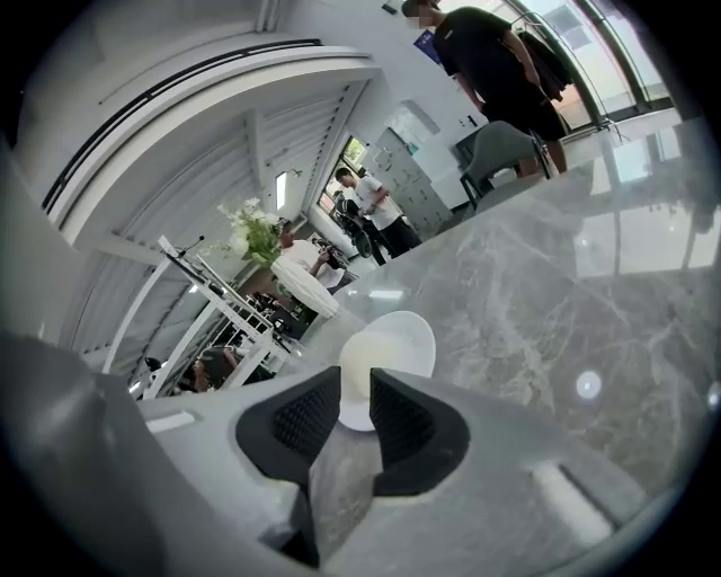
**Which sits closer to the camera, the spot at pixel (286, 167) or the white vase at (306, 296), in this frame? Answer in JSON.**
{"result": "white vase at (306, 296)"}

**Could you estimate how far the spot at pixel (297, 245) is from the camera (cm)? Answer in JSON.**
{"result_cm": 159.3}

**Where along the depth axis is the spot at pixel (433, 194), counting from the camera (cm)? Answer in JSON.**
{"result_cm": 236.5}

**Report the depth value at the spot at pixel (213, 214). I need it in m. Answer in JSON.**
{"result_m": 2.090}

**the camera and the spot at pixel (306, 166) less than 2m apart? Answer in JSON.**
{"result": false}

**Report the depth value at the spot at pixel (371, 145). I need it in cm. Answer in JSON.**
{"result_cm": 225.4}

